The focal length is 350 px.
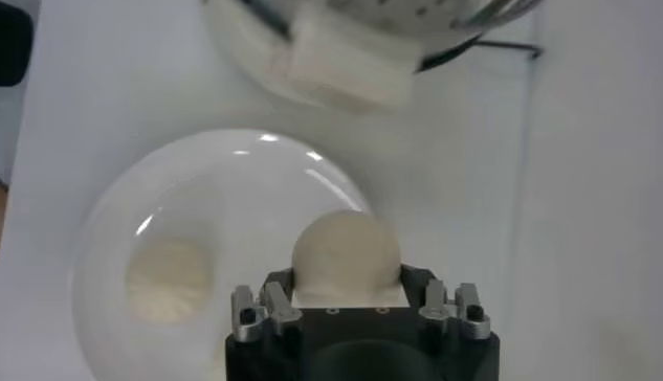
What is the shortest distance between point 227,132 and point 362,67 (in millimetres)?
186

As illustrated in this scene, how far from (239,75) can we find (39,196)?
0.738ft

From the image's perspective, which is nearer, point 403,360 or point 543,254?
point 403,360

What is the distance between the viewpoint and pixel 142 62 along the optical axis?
35.1 cm

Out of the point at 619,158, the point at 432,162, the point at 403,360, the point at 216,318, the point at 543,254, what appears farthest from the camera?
the point at 619,158

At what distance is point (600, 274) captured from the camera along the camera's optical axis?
519mm

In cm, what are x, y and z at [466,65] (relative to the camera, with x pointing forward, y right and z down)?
(46.0, 18.1, -16.7)

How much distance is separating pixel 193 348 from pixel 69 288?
127mm

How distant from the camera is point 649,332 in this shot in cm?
54.4

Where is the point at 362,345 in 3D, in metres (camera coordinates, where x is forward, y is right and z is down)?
(0.135, 0.012, 0.062)

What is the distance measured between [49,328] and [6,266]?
69 millimetres

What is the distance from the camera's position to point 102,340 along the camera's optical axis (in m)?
0.322

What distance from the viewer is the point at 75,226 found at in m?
0.331

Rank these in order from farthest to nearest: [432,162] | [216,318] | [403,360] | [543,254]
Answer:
[543,254]
[432,162]
[216,318]
[403,360]

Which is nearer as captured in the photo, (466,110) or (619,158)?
(466,110)

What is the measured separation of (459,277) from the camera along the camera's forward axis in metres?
0.449

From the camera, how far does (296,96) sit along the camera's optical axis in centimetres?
37.3

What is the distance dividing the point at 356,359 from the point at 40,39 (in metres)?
0.405

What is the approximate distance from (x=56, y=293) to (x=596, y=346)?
0.705 metres

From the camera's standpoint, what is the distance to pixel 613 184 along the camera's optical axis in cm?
53.0

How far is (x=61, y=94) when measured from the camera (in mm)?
331

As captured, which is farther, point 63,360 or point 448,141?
point 448,141

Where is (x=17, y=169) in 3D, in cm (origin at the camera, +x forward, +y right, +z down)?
(32.0, -29.2, -2.0)
